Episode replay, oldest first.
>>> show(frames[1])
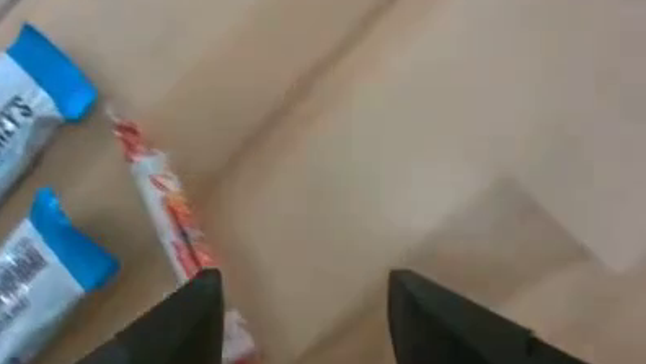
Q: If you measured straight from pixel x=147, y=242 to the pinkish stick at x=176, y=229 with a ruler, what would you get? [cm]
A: Around 1.3 centimeters.
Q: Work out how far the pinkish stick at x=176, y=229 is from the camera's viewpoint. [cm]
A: Somewhere near 15.1 centimeters.
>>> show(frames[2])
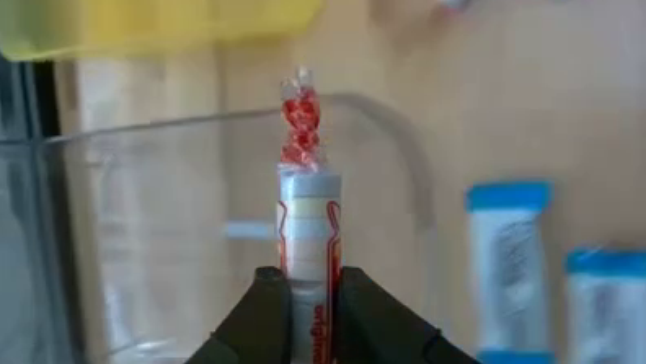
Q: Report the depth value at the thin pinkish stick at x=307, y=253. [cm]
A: About 10.1 centimeters from the camera.
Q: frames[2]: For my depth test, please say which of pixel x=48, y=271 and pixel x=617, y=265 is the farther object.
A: Pixel x=48, y=271 is more distant.
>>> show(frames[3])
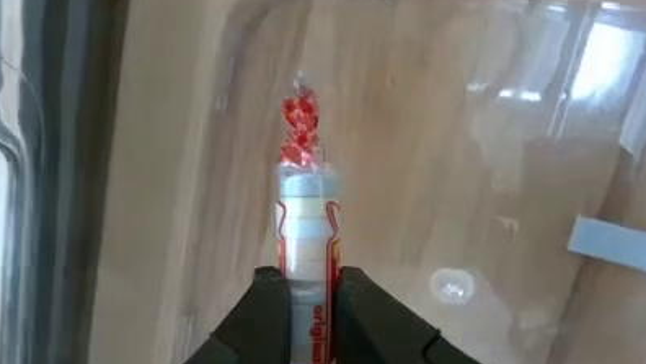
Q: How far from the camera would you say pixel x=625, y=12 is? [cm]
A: It's 13.1 centimeters away.
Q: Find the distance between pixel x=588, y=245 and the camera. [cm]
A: I'd estimate 14.2 centimeters.
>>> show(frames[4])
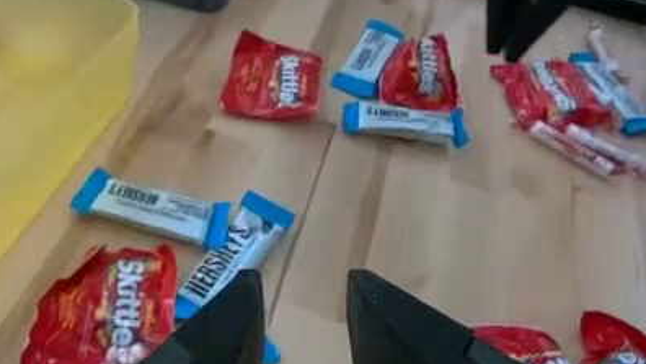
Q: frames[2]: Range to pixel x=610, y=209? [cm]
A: About 25.3 centimeters from the camera.
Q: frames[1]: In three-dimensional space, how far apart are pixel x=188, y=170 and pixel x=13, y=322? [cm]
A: roughly 6.7 centimeters
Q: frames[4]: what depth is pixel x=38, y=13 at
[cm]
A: It's 35.8 centimeters away.
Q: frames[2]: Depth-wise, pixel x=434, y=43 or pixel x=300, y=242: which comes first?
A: Pixel x=300, y=242, I think.
